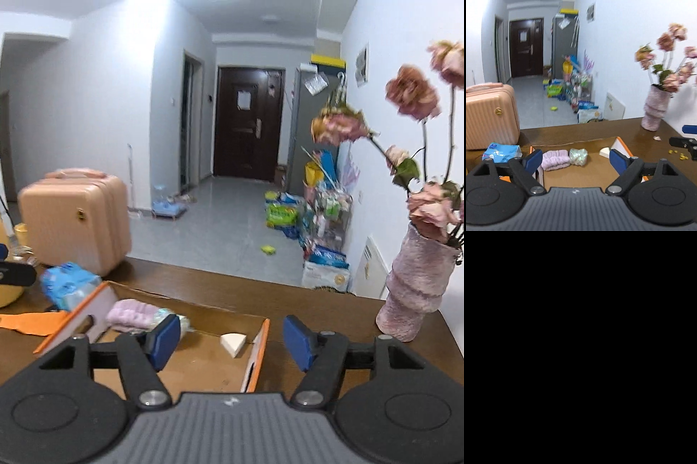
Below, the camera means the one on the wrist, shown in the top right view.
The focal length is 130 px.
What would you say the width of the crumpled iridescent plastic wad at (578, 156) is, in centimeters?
around 6.0 cm
